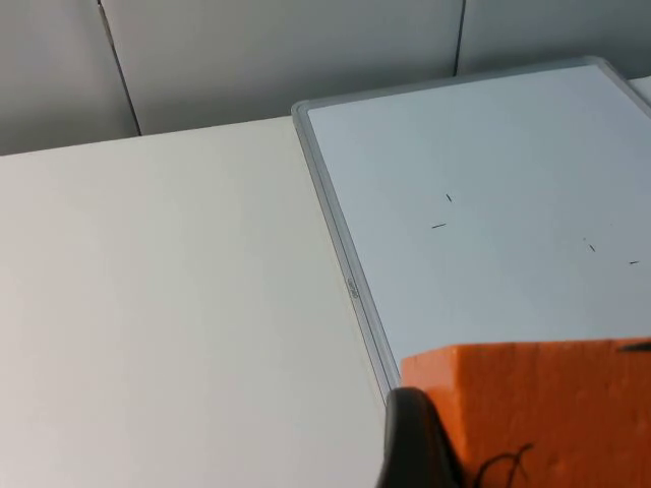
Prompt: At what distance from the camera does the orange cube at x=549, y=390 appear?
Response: 10.5 centimeters, roughly.

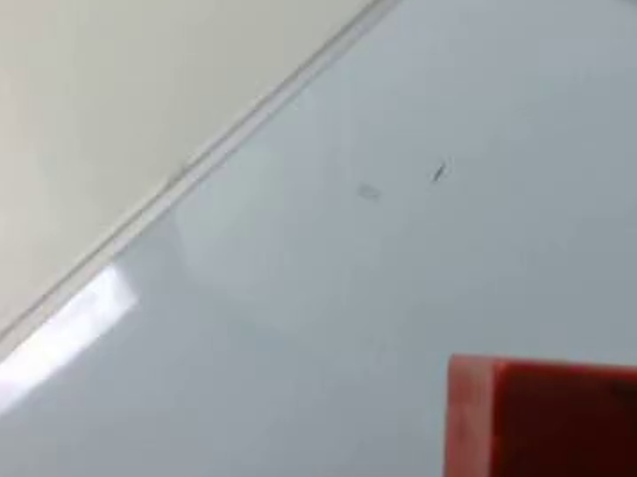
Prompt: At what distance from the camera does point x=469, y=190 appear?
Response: 59.4 centimeters, roughly.

